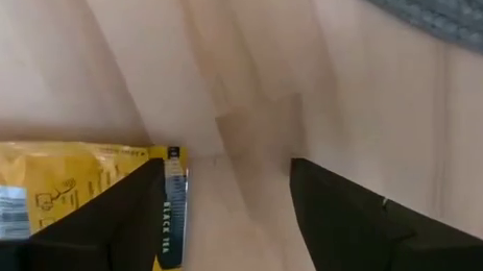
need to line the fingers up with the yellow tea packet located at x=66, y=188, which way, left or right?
Left!
